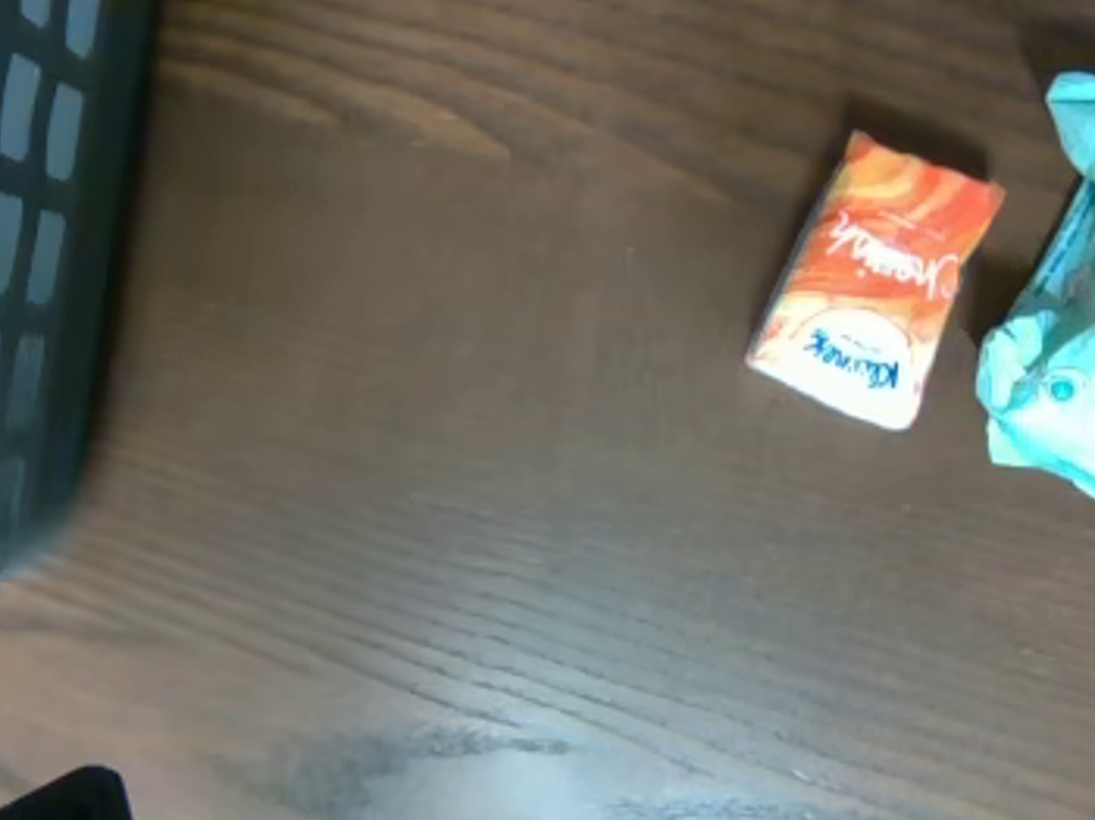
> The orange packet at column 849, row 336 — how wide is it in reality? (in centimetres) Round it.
5 cm
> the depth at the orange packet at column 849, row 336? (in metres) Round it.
0.29 m
